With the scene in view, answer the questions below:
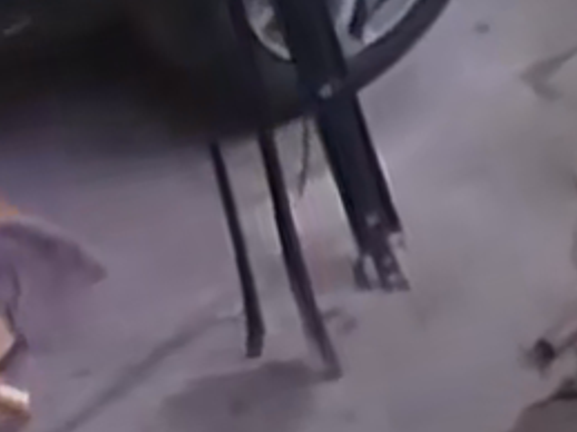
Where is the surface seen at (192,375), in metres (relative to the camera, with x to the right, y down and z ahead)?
(-0.117, 0.194, 1.901)

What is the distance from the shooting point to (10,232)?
177.6 cm

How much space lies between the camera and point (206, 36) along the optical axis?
203.7 cm

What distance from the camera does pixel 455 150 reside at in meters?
2.123

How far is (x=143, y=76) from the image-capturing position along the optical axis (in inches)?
82.03

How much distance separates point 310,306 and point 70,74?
463mm

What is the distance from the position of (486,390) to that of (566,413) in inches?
3.92

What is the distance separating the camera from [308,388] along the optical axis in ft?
6.176

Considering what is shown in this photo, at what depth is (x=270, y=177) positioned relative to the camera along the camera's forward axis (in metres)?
2.060

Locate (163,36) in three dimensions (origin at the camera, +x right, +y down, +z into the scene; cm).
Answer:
(-16.3, -23.5, 203.3)

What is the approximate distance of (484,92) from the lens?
2.193m

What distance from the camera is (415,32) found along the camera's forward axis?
2.222m

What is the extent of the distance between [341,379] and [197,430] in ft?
0.623

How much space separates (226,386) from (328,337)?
0.149 metres

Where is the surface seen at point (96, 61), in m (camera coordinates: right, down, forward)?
(-0.255, -0.206, 2.069)

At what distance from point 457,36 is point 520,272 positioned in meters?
0.427

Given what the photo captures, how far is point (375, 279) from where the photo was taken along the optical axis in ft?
6.522

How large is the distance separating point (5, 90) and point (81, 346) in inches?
15.67
